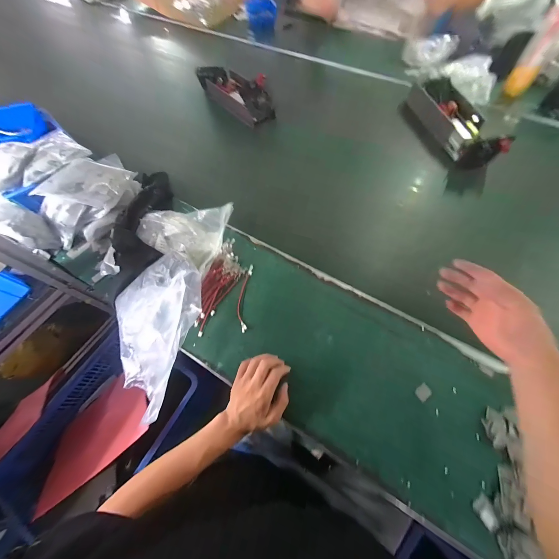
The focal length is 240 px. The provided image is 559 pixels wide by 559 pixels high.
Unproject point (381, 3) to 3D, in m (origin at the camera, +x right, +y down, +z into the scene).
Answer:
(0.396, -1.073, 0.946)

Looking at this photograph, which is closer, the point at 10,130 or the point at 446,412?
the point at 446,412

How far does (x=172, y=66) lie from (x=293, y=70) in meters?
0.895

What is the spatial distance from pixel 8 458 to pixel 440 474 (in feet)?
3.978

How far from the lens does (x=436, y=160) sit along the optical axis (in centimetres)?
77.3

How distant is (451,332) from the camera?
31.18 inches

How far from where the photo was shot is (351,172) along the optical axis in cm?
94.8

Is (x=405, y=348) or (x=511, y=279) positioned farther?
(x=511, y=279)

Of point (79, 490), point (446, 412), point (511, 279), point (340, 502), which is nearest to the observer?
point (446, 412)

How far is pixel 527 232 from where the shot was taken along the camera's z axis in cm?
104.7

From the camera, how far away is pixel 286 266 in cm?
54.8

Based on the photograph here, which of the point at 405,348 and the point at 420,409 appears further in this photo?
the point at 405,348

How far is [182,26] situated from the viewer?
1135 millimetres

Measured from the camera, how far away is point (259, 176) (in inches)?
39.04

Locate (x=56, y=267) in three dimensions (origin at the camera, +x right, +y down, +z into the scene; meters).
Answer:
(-0.499, -0.028, 0.545)

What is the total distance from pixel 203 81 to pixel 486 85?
896mm

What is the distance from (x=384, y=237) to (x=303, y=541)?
2.901 ft

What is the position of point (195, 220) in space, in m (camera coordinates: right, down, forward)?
(-0.193, -0.134, 0.557)

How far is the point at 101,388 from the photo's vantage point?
0.961m

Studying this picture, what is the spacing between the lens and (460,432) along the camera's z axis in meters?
0.404

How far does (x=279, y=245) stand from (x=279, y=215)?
0.424 feet

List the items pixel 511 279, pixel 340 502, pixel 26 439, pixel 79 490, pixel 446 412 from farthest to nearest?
pixel 511 279, pixel 26 439, pixel 79 490, pixel 340 502, pixel 446 412

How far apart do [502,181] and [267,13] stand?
4.146 ft
